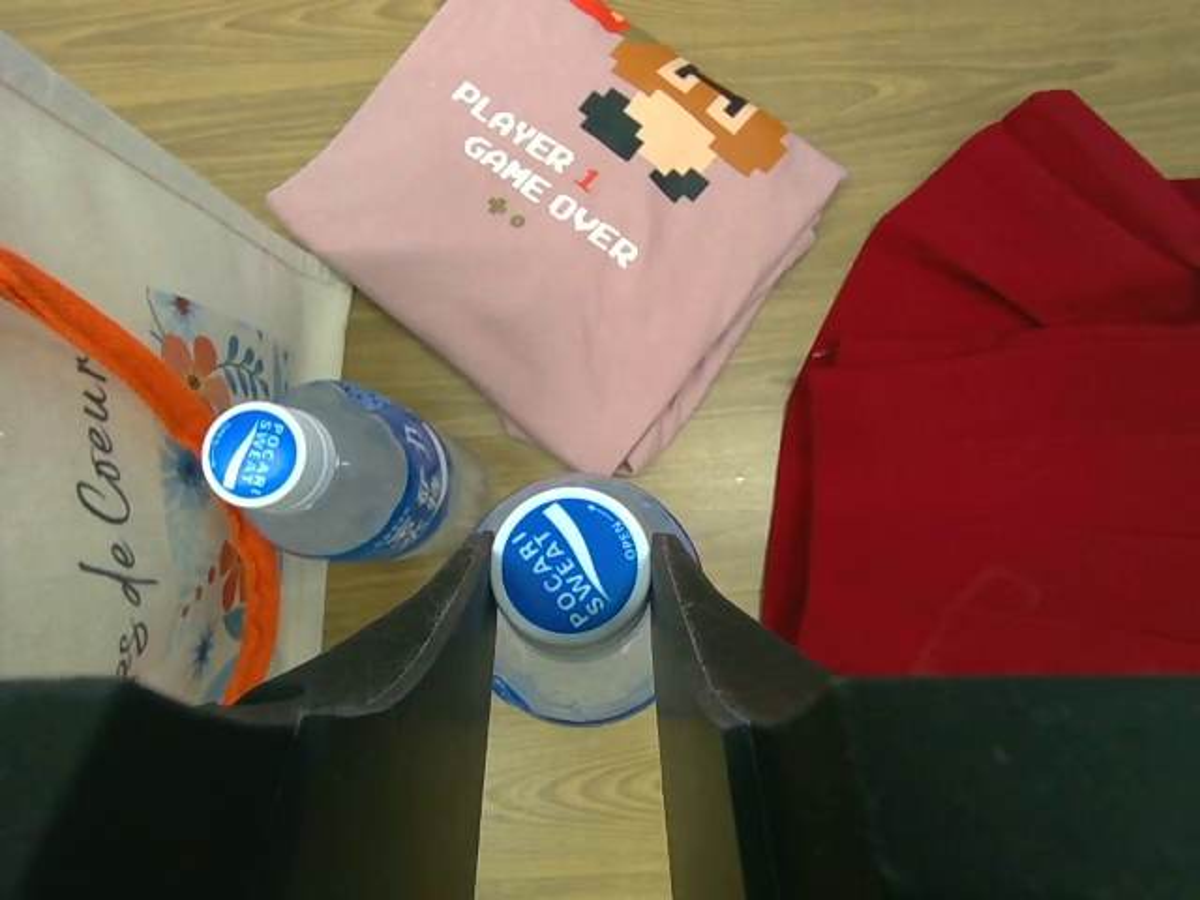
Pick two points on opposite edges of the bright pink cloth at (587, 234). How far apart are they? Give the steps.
True size ≈ 24.6 cm
Edge pixels: (380, 85), (736, 342)
Size in the image = √((736 - 380)² + (342 - 85)²) = 439 px
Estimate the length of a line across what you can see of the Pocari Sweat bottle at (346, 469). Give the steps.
True size ≈ 6.2 cm
Edge pixels: (299, 554), (387, 399)
Size in the image = √((387 - 299)² + (554 - 399)²) = 178 px
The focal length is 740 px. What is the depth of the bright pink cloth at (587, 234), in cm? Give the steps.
Depth = focal length · true size / size in the image = 740 · 24.6 / 439 = 41.5 cm
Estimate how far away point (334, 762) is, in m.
0.06
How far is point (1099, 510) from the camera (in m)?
0.36
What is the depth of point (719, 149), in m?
0.40
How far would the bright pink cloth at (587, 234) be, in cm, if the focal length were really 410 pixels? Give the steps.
Depth = focal length · true size / size in the image = 410 · 24.6 / 439 = 23.0 cm
